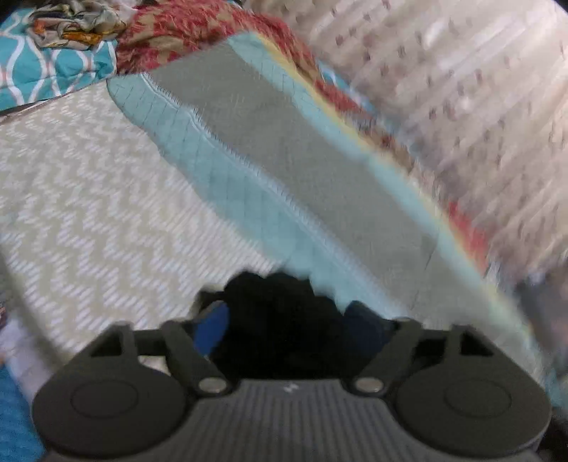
quick q: the spot at [378, 370] under 0.11 m from the cam? Yes or no?
yes
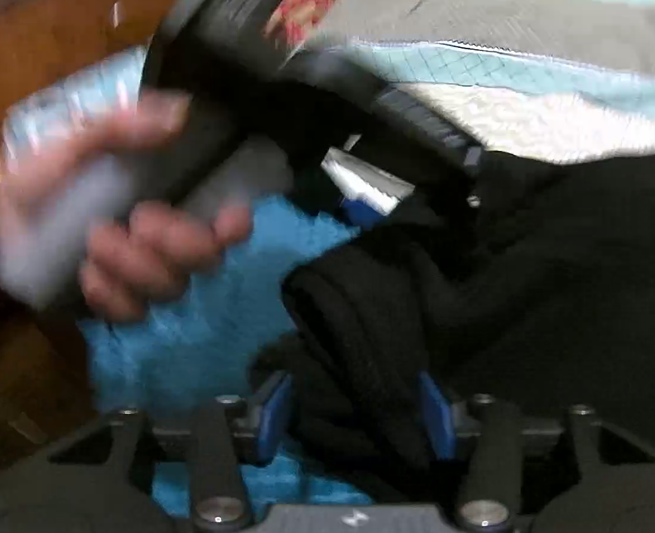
quick q: the spot at [534, 85] under 0.2 m from the cam? Yes or no?
no
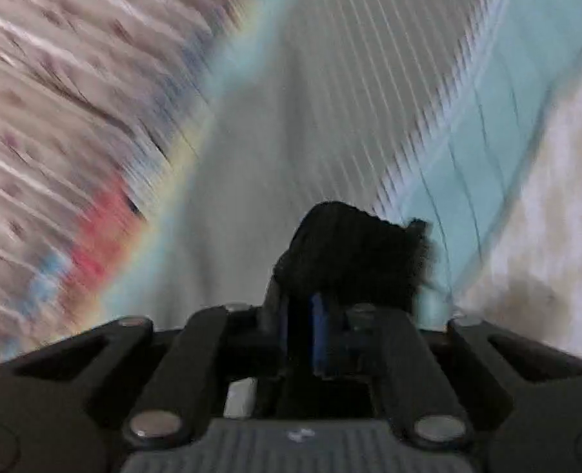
quick q: the spot at [155, 144] under 1 m from the cam? Yes or no?
yes
